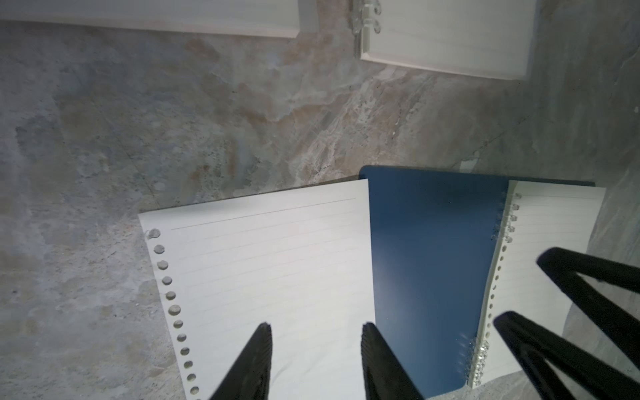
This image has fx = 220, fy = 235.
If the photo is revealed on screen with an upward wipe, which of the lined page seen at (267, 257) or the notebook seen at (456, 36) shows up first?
The lined page.
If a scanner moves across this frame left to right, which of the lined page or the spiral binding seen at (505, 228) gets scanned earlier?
The lined page.
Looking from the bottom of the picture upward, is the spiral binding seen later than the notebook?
No.
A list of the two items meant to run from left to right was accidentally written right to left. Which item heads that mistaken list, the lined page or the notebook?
The notebook.
